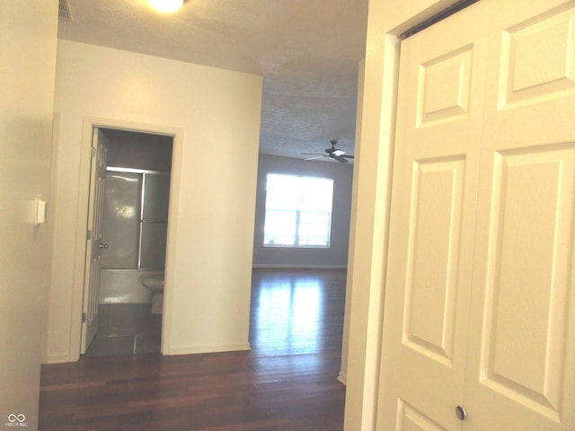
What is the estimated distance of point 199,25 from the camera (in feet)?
8.88

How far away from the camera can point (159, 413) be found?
8.34ft

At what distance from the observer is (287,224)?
920cm

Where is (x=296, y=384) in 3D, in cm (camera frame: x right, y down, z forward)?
(8, 138, 309)

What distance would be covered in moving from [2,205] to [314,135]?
5.54 m

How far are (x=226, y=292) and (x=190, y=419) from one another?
136 cm

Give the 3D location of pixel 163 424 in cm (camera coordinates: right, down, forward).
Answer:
(-79, 133, 242)

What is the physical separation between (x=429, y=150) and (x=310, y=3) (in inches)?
61.2

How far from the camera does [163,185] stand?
18.2 ft

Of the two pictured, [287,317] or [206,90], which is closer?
[206,90]

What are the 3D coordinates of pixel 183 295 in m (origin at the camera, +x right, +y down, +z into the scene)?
(-0.97, 0.76, 3.56)

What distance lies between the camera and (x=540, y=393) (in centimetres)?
88

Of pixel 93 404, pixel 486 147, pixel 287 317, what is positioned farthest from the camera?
pixel 287 317

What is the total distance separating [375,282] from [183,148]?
2.61m

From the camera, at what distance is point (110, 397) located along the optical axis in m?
2.70

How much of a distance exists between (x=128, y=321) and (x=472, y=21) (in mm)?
4568

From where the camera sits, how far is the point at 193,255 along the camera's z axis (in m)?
3.59

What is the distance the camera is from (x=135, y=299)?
5.38 meters

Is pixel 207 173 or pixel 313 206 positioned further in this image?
pixel 313 206

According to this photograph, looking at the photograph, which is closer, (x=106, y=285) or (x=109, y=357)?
(x=109, y=357)

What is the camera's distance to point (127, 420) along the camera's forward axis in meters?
2.43

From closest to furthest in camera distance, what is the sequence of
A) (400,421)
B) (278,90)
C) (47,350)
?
(400,421) < (47,350) < (278,90)

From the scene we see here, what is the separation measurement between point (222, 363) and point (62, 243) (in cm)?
172
